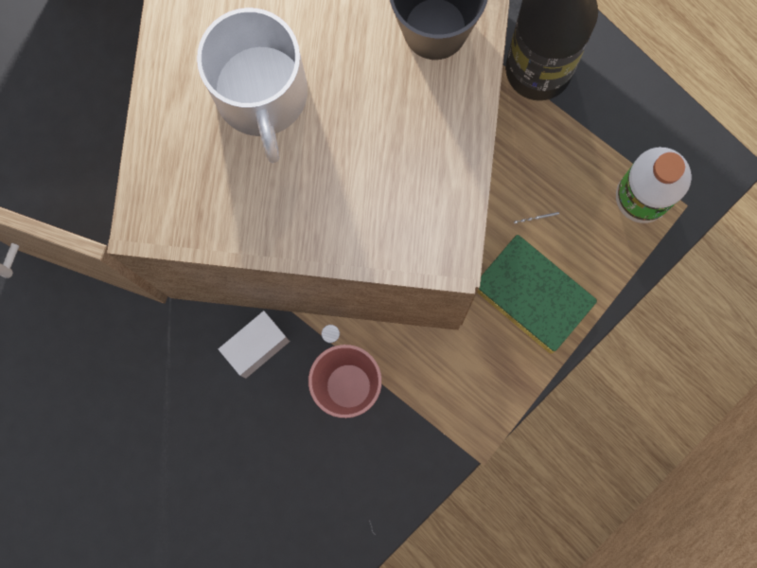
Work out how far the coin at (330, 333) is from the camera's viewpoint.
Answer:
approx. 140cm
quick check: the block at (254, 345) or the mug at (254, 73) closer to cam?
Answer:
the mug
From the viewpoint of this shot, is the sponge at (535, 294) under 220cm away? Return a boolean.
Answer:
true
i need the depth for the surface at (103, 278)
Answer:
approx. 136cm
